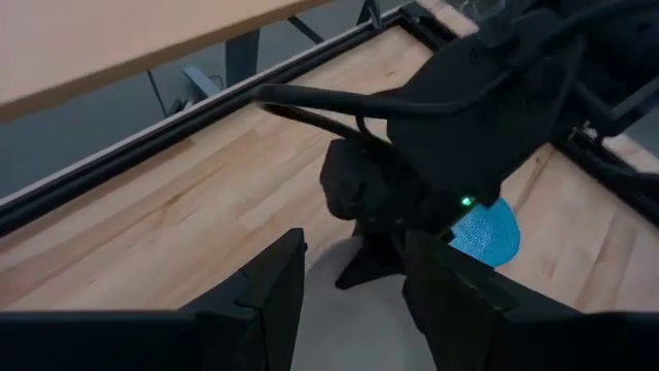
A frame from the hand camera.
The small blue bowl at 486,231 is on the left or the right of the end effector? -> right
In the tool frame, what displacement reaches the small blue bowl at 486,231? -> right: 196 millimetres, then down: 150 millimetres, then forward: 303 millimetres
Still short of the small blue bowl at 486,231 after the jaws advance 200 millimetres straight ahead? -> yes
